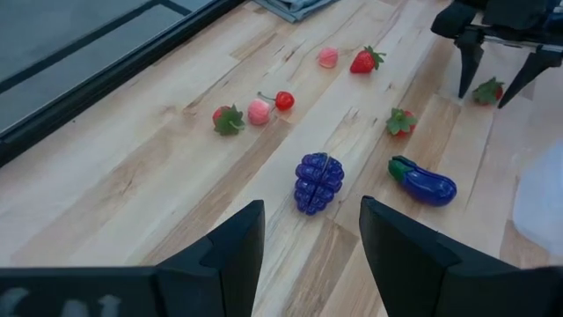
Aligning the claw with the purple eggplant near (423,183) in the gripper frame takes 13.8 cm to the right and 7.0 cm down.
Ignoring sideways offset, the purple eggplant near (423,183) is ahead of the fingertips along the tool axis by 18.1 cm.
